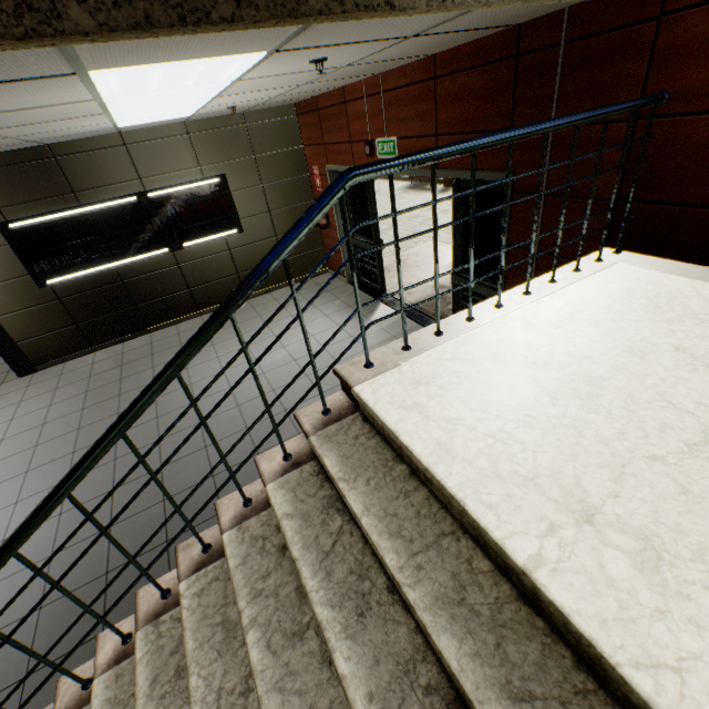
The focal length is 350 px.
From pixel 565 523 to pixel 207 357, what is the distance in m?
5.74

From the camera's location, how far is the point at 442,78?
351 centimetres

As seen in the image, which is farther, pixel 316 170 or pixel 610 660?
pixel 316 170

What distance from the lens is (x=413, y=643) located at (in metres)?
1.20

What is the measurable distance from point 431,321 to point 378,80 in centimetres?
329

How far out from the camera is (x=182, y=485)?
12.2ft

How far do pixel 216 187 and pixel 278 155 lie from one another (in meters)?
1.35

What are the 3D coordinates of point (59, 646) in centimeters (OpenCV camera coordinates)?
(-220, 218, 265)

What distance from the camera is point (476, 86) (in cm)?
322

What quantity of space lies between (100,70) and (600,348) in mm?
2856

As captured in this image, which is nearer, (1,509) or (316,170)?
(1,509)

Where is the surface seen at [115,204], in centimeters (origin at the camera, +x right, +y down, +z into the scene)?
(-399, -251, 593)

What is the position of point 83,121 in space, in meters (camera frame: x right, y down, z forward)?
(-2.68, -2.31, 3.51)

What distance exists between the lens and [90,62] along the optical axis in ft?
5.24

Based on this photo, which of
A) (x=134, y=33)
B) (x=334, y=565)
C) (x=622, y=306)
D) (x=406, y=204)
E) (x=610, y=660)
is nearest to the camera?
(x=610, y=660)

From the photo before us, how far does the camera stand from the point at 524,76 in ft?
9.28

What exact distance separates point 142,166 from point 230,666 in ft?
22.8

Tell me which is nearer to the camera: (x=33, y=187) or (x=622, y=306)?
(x=622, y=306)

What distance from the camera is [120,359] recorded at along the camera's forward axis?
634 cm

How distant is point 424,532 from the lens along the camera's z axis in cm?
133

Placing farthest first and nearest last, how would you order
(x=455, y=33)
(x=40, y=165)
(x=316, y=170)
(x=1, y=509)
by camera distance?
(x=316, y=170), (x=40, y=165), (x=1, y=509), (x=455, y=33)

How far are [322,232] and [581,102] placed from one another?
578 cm

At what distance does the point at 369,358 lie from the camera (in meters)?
2.03
